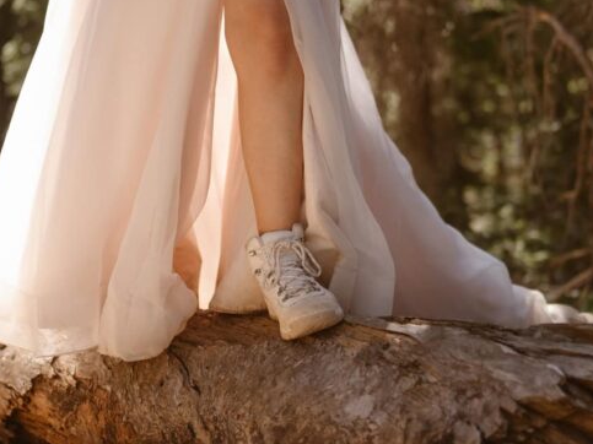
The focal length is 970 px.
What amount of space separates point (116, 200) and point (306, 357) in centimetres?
85

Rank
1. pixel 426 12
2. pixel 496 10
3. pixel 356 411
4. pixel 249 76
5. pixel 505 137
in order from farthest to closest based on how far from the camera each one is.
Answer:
pixel 505 137 > pixel 496 10 > pixel 426 12 > pixel 249 76 > pixel 356 411

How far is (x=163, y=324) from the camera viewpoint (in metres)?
2.94

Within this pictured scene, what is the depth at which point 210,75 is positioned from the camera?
10.3 ft

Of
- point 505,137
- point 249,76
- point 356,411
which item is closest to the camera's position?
point 356,411

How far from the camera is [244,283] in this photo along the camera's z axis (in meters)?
3.01

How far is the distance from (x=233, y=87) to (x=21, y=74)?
1436cm

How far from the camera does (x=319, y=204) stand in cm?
295

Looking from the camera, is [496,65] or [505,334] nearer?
[505,334]

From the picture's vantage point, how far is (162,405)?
2951mm

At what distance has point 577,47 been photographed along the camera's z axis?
6.59 metres

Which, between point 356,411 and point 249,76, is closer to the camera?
point 356,411

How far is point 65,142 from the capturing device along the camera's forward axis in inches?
123

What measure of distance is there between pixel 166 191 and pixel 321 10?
2.39 feet

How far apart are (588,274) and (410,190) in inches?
173

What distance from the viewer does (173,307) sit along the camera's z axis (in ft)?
9.70

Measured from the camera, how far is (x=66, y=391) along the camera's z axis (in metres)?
3.27

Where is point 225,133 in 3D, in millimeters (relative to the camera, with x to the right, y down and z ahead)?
(-244, -308, 3395)

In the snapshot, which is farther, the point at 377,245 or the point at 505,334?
the point at 377,245

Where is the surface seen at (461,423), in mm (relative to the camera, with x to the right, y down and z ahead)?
(389, 477, 2275)

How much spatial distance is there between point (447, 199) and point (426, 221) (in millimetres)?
7904

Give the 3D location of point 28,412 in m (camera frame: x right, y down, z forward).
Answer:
(-0.91, 0.65, 3.41)

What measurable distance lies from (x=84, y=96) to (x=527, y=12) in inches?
185
